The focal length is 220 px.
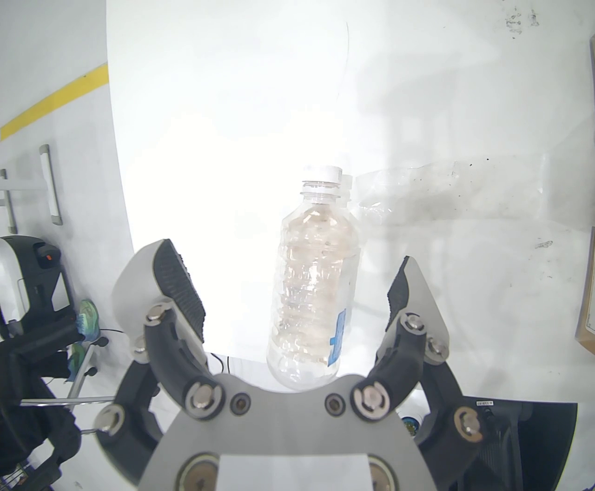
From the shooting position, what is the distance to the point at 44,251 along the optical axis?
4.185ft

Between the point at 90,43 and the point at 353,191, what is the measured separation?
1624 millimetres

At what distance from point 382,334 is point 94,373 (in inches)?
82.51

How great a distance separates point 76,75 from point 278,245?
1.636m

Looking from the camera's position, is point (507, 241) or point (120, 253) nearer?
point (507, 241)

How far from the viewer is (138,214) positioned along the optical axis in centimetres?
27.7

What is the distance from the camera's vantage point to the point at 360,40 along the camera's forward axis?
168 mm

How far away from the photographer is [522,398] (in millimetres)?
184

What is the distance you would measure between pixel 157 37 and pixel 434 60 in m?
0.272

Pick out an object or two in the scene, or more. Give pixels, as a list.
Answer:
- water bottle (316, 278)

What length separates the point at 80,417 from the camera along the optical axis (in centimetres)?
165.0

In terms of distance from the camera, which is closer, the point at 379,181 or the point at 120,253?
the point at 379,181

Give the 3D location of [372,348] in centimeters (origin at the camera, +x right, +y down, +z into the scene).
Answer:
(8.1, 9.7, 21.5)

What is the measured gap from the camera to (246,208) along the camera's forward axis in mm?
228

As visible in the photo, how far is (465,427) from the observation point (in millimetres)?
63

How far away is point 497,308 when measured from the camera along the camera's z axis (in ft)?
0.586

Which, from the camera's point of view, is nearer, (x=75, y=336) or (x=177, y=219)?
(x=177, y=219)

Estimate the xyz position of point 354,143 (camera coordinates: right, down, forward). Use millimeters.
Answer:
(55, -89, 186)
